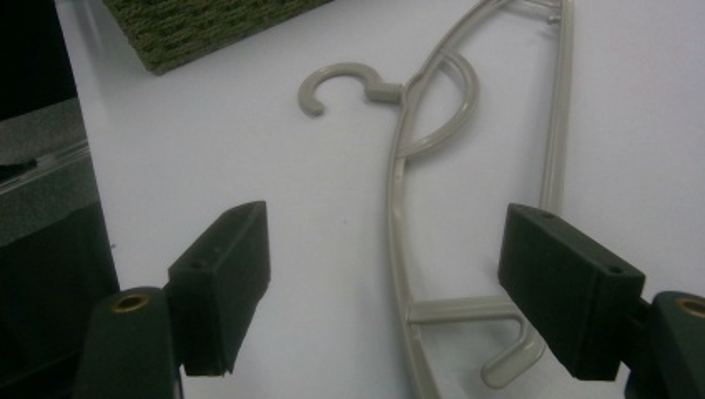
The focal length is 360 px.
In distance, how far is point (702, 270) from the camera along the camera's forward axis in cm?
17.4

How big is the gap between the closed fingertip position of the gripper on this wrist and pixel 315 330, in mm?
90

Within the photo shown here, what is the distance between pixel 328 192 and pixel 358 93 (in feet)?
0.311

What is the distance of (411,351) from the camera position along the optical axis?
16.2 centimetres

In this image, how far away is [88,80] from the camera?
0.330 meters

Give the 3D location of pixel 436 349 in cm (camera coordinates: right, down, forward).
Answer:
(4.0, 6.9, 16.6)

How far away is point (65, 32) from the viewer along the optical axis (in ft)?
1.261

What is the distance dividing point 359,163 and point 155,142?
16.0 centimetres

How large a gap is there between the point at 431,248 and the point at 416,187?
0.043 m

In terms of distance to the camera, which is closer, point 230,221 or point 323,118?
point 230,221

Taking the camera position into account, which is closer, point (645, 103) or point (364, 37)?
point (645, 103)

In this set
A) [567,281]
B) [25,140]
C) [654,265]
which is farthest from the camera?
[25,140]

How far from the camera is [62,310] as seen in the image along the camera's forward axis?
0.262 metres

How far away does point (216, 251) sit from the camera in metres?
0.073

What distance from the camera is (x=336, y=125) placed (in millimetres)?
261

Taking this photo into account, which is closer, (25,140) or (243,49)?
(243,49)

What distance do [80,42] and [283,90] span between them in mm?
250

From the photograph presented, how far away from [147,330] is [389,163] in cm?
18.8

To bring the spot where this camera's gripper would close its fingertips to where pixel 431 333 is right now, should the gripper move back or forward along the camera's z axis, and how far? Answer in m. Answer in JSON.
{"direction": "forward", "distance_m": 0.059}

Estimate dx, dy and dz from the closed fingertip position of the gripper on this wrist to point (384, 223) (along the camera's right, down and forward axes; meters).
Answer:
(0.011, 0.005, 0.098)

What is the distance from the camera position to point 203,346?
70mm

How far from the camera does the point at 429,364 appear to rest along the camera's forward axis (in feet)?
0.532

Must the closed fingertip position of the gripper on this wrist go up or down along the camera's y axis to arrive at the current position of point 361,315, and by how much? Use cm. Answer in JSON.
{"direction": "down", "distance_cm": 4.9}

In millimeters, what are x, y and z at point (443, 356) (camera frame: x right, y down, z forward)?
(42, 71, 164)

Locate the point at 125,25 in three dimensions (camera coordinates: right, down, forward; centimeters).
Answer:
(-18.2, -14.1, 28.9)

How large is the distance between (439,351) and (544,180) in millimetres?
120

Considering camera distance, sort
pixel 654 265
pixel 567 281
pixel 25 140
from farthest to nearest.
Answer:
pixel 25 140, pixel 654 265, pixel 567 281
